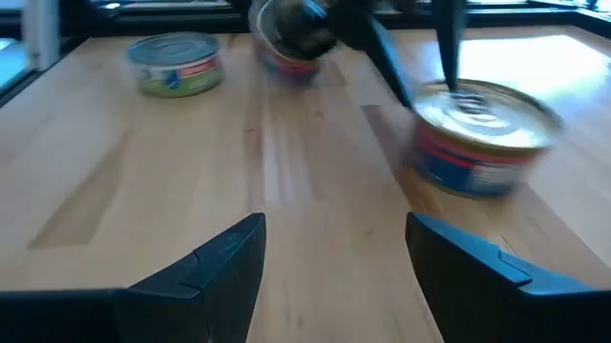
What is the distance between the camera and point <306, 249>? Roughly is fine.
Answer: 17 centimetres.
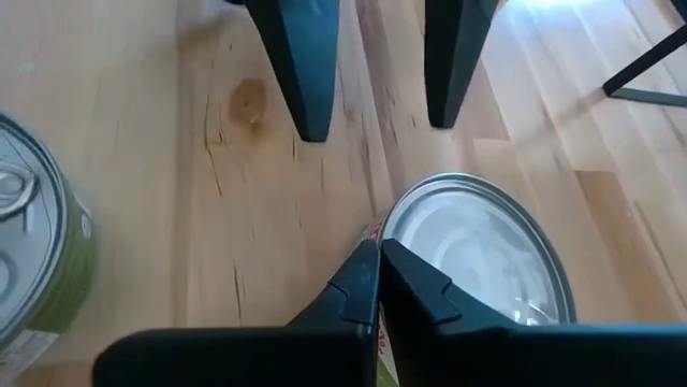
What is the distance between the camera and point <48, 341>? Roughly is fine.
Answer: 10 centimetres.
